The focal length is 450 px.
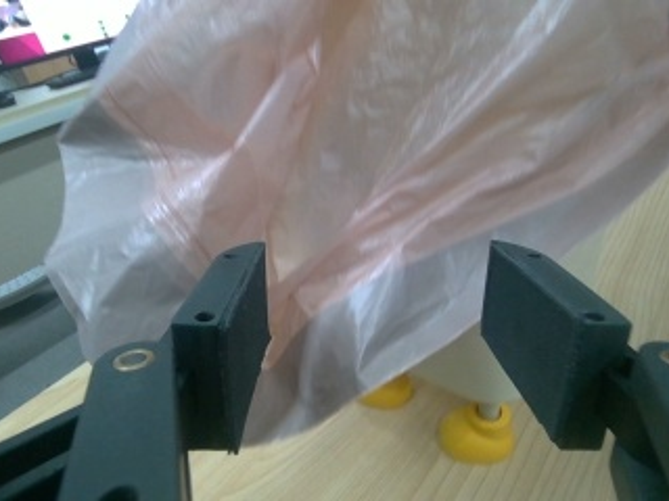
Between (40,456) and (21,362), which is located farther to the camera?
(21,362)

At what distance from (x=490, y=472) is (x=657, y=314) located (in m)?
0.199

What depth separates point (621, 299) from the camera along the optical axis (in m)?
0.377

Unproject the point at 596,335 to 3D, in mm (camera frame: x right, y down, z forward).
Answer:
(41, 13, 71)

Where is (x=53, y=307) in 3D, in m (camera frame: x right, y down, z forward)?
(-1.076, 0.220, 1.707)

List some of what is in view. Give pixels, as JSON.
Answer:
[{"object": "bag", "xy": [408, 178]}]

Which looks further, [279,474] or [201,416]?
[279,474]

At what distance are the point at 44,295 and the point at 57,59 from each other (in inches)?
35.73

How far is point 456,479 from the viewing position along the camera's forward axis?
0.277 metres

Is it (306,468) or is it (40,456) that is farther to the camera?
(306,468)

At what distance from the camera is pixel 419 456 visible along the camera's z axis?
0.965 feet

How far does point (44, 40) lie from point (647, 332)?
1816 millimetres

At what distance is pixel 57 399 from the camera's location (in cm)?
40.3

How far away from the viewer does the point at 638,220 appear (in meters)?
0.464

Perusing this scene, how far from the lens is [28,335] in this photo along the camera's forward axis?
1.586 metres

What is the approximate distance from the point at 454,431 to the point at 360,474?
6.7 cm

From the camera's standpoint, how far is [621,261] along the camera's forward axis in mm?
416

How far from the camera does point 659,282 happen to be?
1.267ft
